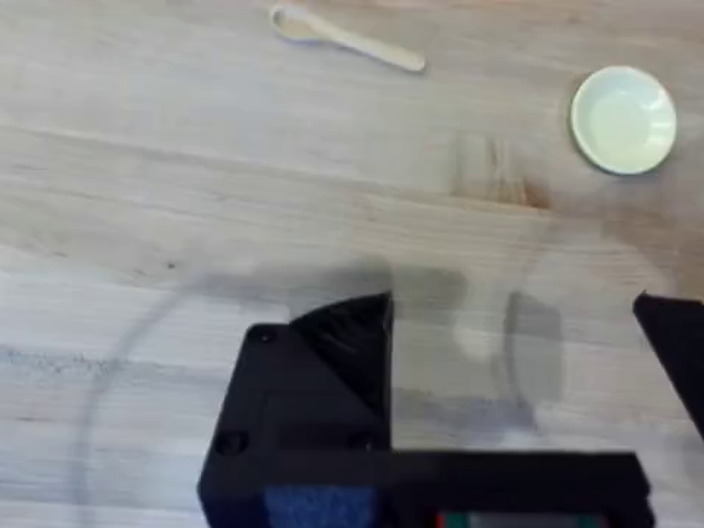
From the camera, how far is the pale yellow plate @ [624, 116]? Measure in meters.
0.392 m
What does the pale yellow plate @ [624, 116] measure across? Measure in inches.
3.1 in
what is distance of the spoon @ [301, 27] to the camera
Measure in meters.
0.369 m
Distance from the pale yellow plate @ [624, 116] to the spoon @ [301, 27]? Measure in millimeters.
241 mm
